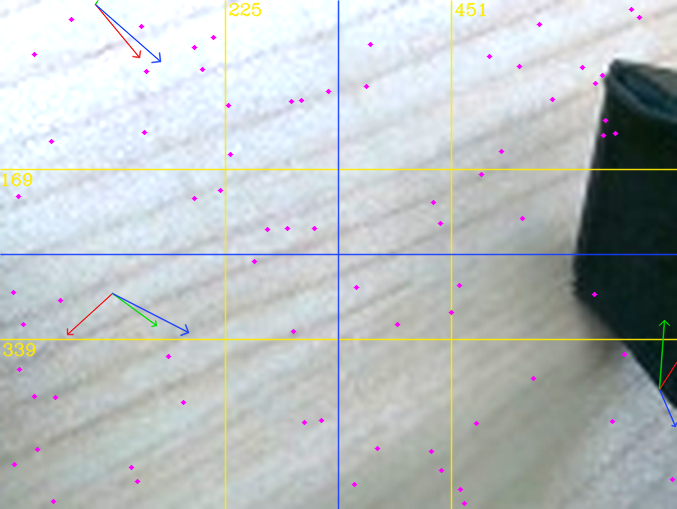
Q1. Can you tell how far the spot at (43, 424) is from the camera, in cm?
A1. 9.5

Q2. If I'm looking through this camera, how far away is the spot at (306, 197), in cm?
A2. 10.7

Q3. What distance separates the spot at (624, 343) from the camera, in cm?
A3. 9.8

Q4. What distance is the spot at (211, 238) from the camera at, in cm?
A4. 10.3

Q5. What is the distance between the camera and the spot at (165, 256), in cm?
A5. 10.2

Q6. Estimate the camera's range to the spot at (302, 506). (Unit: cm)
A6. 9.7

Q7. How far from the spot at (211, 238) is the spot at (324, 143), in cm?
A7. 1.7

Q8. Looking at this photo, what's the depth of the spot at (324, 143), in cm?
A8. 10.9

